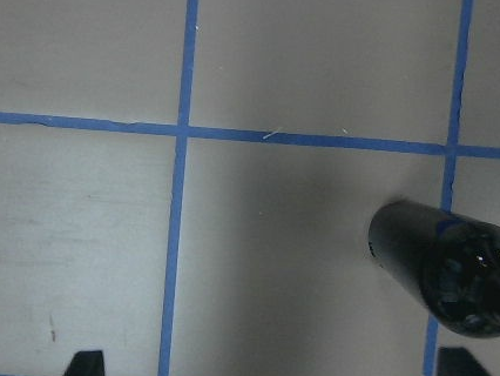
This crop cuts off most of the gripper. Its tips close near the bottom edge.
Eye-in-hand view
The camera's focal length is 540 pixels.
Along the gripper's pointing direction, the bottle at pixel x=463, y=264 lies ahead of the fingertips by 16.2 cm.
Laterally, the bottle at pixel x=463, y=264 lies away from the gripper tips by 13.0 cm right.
